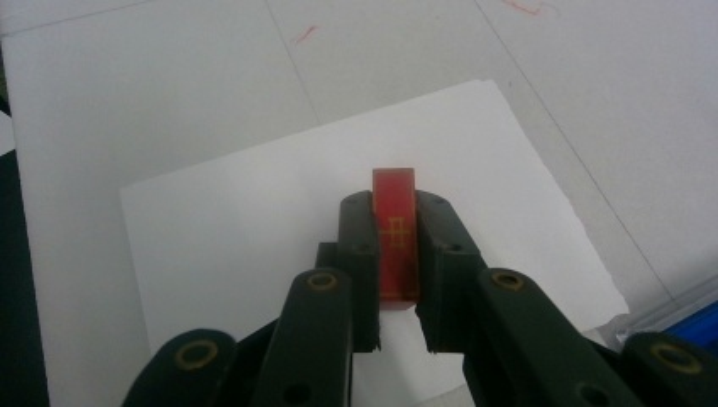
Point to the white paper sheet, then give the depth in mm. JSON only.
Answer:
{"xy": [256, 229], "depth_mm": 129}

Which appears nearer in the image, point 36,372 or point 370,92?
point 36,372

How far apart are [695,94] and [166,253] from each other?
0.745 feet

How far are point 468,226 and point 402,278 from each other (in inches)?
2.09

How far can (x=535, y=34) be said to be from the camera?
16.8 centimetres

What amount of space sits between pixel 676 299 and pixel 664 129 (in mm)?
72

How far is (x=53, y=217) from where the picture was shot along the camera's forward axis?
0.127 m

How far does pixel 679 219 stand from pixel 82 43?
0.249m

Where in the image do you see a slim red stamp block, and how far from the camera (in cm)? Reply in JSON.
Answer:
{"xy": [393, 243], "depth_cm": 9.3}

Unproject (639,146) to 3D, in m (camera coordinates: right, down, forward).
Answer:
(0.116, -0.023, 0.151)

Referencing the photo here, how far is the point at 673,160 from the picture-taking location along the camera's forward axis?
15.0 centimetres

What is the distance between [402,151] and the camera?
0.143 metres

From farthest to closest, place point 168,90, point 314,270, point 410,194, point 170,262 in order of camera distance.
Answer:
point 168,90 → point 170,262 → point 410,194 → point 314,270

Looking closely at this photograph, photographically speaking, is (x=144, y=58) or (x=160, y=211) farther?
(x=144, y=58)

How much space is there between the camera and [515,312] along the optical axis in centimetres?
6.1

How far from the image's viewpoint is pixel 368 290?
0.255 feet

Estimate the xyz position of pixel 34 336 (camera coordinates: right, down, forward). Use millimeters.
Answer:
(-103, 42, 116)

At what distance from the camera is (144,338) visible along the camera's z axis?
0.380ft

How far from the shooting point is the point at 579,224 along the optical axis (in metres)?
0.137
